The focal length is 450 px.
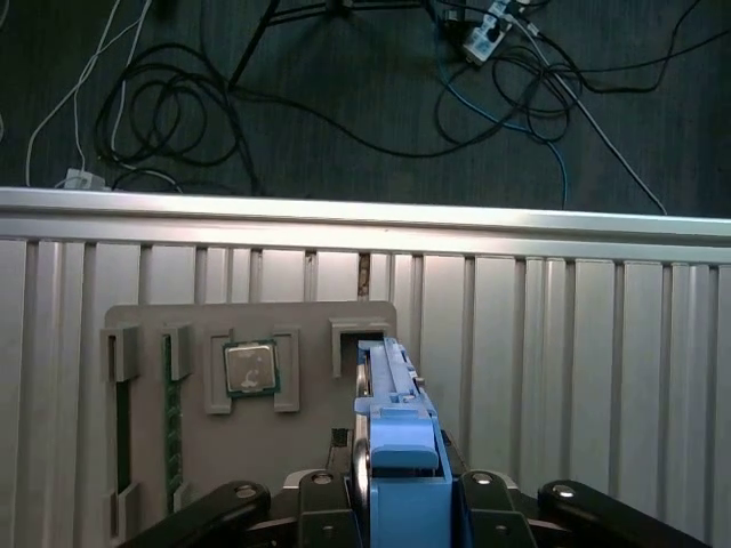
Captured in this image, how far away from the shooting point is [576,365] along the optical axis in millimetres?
348

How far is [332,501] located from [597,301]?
31.4 centimetres

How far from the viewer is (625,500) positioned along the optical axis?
347 millimetres

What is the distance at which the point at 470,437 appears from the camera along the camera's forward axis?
1.118ft

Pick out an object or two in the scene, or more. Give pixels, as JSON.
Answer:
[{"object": "light-blue-framed grey metal disk", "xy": [388, 394]}]

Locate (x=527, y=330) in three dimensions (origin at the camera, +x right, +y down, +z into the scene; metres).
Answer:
(0.124, 0.039, 0.346)

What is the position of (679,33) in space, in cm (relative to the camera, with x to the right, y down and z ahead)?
(87.9, -68.9, 125.1)

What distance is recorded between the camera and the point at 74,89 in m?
1.158

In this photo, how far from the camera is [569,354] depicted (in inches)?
13.72

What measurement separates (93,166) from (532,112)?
1174mm

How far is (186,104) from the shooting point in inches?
46.08

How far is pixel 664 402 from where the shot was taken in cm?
35.2

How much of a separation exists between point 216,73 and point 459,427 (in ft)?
3.796

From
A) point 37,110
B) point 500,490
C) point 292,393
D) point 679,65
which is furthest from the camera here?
point 679,65

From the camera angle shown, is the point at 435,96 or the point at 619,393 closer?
the point at 619,393

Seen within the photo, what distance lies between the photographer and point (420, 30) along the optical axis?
1.211 metres

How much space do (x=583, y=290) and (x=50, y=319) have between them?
39.8 centimetres

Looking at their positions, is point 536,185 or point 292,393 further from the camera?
point 536,185
